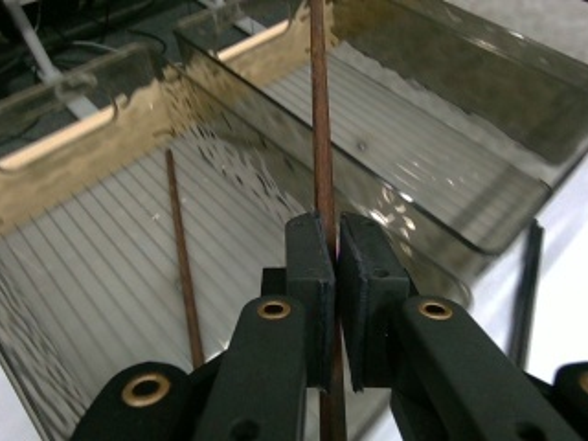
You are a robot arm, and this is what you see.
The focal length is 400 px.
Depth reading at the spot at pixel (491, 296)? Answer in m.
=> 0.249
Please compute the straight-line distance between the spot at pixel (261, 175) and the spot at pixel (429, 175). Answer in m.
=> 0.133
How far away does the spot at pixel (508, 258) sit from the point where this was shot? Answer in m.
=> 0.265
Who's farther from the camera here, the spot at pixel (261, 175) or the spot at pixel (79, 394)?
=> spot at pixel (261, 175)
